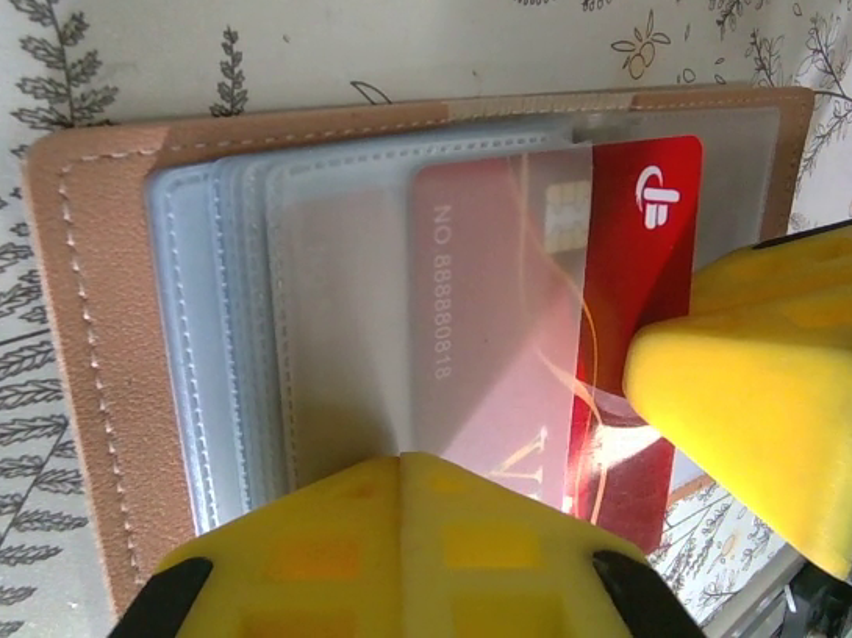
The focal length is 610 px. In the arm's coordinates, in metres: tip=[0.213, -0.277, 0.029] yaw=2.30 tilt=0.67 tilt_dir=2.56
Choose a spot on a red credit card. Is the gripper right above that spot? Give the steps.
Red credit card: pixel (649, 271)
Going straight down, the gripper lands at: (349, 444)
Gap right in the image ≈ 0.049 m
Gap up in the image ≈ 0.028 m
Image right, in the arm's axes = (cos(yaw), sin(yaw)) = (cos(2.30), sin(2.30)) = (-0.666, 0.746)
Image up, in the arm's axes = (-sin(yaw), cos(yaw)) = (-0.746, -0.666)
Move = gap right * image right + gap up * image up = 0.049 * (-0.666, 0.746) + 0.028 * (-0.746, -0.666) = (-0.054, 0.018) m
Target = tip + move = (0.213, -0.277) + (-0.054, 0.018) = (0.159, -0.259) m
Length of the move = sqrt((-0.054)^2 + 0.018^2) = 0.057 m
Lined up (within 0.02 m)? 0.057 >= 0.02, so no
